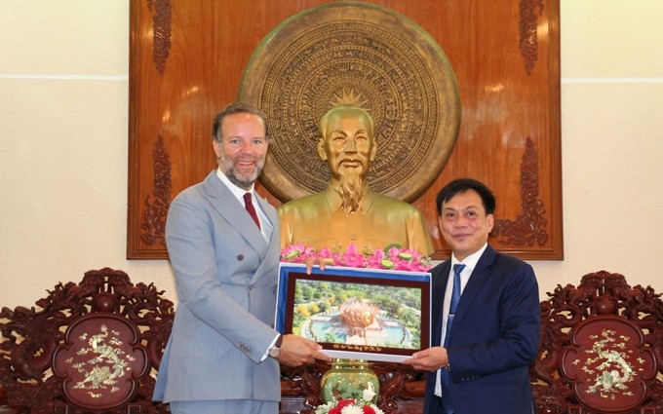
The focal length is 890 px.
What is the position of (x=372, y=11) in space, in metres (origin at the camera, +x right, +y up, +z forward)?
(0.21, 0.99, 4.49)

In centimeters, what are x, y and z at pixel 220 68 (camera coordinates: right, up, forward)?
(-56, 70, 452)

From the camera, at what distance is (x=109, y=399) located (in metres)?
3.47

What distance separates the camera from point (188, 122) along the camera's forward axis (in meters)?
4.49

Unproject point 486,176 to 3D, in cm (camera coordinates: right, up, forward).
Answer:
(79, 15, 453)

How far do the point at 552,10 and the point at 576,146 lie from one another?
2.34ft

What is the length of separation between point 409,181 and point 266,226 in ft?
6.09

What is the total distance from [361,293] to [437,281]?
244mm

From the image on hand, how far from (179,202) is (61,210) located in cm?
213

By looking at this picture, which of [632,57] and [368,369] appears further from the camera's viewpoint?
[632,57]

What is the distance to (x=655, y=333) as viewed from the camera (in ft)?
11.9

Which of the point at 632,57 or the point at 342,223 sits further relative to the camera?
the point at 632,57

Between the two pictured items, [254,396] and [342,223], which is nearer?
[254,396]

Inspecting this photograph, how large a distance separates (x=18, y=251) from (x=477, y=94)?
2.47m

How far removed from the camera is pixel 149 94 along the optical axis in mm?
4457

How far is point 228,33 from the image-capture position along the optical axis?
453 cm

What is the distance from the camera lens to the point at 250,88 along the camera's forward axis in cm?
442

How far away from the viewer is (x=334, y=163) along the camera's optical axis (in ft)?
12.8

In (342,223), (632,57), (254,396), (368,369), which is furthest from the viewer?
(632,57)

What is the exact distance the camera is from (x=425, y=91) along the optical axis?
4492 mm

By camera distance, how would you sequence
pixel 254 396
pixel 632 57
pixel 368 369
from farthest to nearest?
pixel 632 57 → pixel 368 369 → pixel 254 396

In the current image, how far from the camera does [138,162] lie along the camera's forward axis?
443cm

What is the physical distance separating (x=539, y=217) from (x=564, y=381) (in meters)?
1.13
